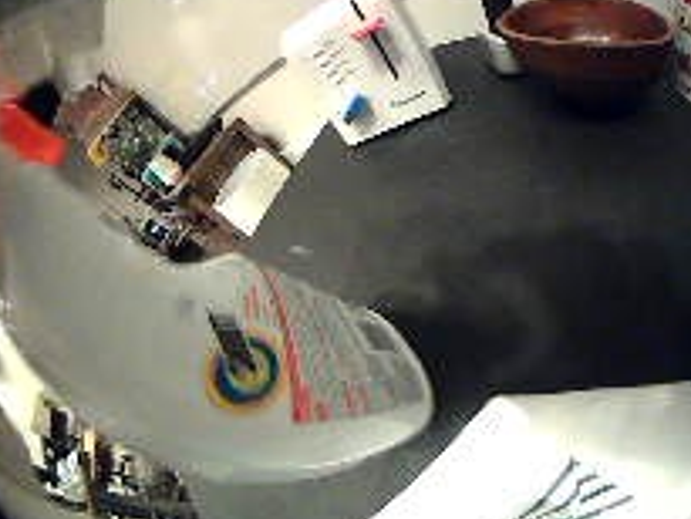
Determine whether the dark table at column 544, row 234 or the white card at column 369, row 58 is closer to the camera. The dark table
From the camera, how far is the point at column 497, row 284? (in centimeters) About 16 cm
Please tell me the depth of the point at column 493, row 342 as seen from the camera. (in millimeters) About 145 mm
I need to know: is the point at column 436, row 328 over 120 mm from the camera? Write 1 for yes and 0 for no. 1
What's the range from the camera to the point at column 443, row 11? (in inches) About 14 in
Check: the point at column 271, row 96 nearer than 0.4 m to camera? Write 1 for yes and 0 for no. 0
